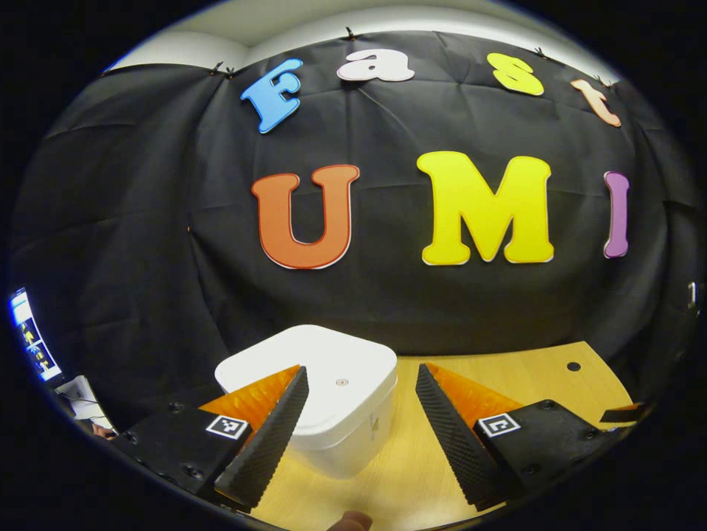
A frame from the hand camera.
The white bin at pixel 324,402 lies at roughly 20.3 cm from the camera.
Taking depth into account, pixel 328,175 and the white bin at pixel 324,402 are 55.4 cm apart.
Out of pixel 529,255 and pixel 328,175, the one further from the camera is pixel 328,175.
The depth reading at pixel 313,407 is 19.6 cm.
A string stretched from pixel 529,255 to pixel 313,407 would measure 56.1 cm.
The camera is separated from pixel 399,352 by 62.2 cm.
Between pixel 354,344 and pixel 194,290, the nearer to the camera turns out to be pixel 354,344.
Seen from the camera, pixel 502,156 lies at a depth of 43.1 cm.
